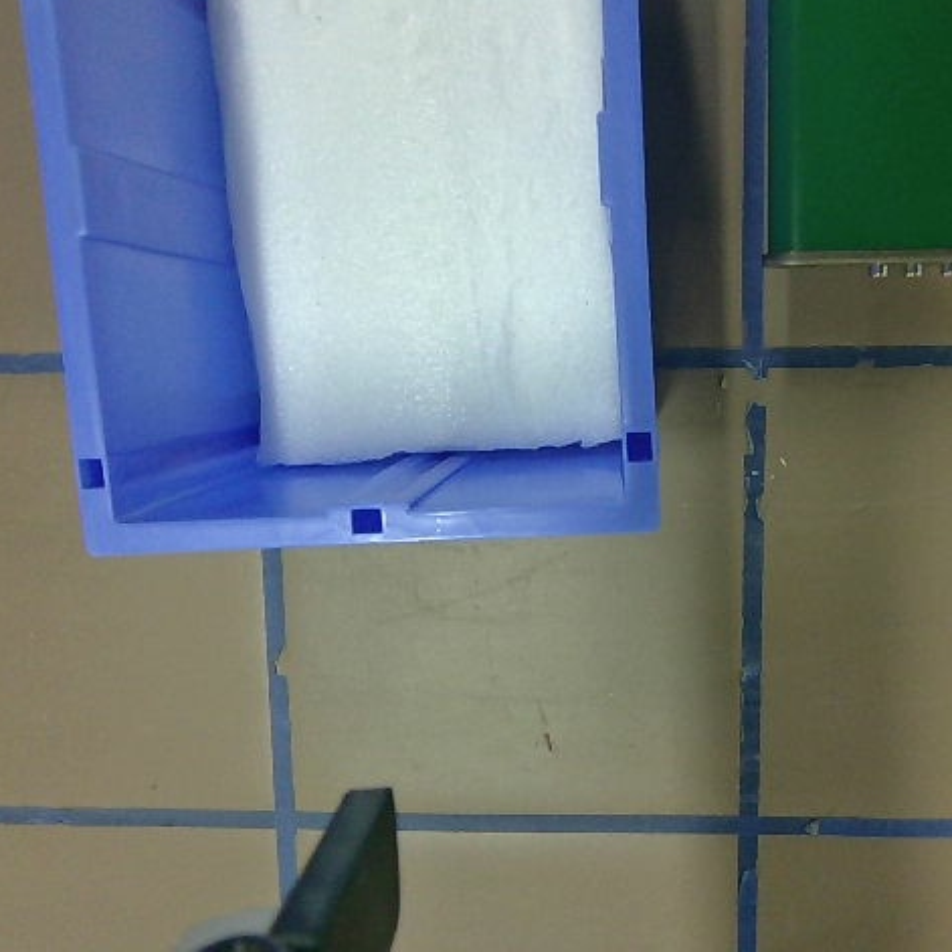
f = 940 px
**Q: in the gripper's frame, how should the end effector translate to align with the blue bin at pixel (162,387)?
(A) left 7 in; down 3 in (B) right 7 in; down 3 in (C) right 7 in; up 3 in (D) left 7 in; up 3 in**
(D) left 7 in; up 3 in

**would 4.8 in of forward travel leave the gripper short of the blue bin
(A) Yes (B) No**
(A) Yes

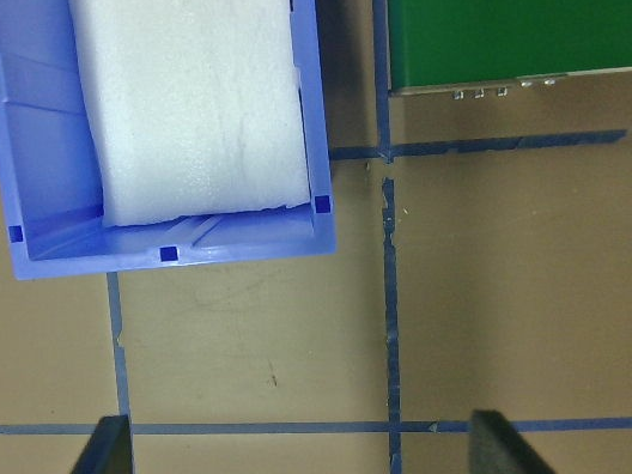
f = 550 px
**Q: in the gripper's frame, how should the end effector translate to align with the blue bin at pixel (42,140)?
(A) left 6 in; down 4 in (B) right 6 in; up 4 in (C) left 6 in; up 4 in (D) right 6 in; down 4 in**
(C) left 6 in; up 4 in

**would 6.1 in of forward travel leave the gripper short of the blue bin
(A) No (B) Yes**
(B) Yes

